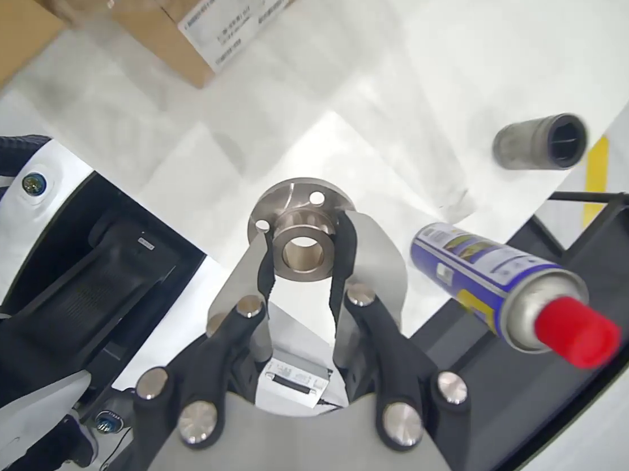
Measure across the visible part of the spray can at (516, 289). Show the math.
Real size ≈ 6.3 cm
Edges: (499, 337), (530, 254)
Size in pixels = √((530 − 499)² + (337 − 254)²) = 89 px
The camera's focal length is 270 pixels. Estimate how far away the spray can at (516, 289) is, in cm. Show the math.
Distance from the camera = focal length × real size / size in pixels = 270 × 6.3 / 89 = 19.1 cm
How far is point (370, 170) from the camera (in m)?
0.303
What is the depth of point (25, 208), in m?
0.507
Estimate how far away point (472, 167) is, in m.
0.303
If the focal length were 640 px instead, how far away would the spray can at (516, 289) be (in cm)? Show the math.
Distance from the camera = focal length × real size / size in pixels = 640 × 6.3 / 89 = 45.3 cm
